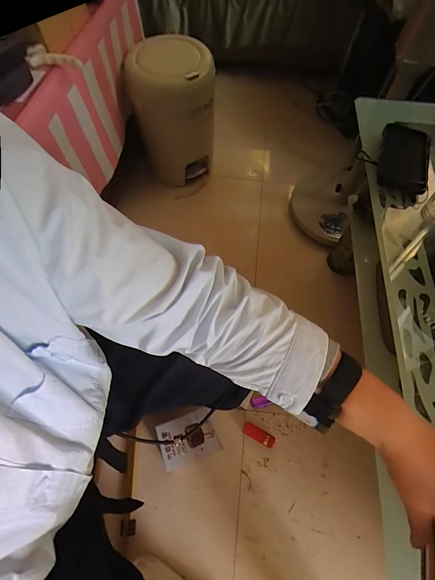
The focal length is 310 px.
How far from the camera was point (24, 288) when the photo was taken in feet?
0.661

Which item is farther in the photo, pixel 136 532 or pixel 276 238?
pixel 276 238

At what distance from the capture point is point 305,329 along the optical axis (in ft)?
0.986

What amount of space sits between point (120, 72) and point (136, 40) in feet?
0.330

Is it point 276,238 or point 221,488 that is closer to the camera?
point 221,488

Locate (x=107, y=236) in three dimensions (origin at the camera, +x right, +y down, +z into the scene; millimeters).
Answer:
(-81, -40, 230)

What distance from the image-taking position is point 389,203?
0.525 m

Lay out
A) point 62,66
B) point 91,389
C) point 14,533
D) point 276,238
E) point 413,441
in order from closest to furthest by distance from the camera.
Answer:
point 14,533 → point 413,441 → point 91,389 → point 62,66 → point 276,238

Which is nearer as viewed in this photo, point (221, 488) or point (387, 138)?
point (387, 138)

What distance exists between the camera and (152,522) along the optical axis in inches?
25.01

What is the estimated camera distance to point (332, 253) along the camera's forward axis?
88.8 centimetres

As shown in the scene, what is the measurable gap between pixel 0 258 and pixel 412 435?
0.355 meters

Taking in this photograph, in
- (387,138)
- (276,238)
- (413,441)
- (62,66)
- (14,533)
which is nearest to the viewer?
(14,533)

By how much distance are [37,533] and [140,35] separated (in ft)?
3.545

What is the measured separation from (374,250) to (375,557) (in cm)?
62.4

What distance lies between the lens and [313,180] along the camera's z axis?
1028mm

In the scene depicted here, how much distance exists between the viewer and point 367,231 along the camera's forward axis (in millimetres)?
719

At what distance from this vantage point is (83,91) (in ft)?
2.192

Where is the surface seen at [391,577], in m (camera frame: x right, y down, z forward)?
(0.323, 0.535, 0.582)

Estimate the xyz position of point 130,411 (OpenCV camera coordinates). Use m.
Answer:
(-0.118, 0.165, 0.426)

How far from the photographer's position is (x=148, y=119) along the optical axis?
36.05 inches

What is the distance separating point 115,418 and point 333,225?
0.769 m

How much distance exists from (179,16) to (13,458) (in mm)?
1362
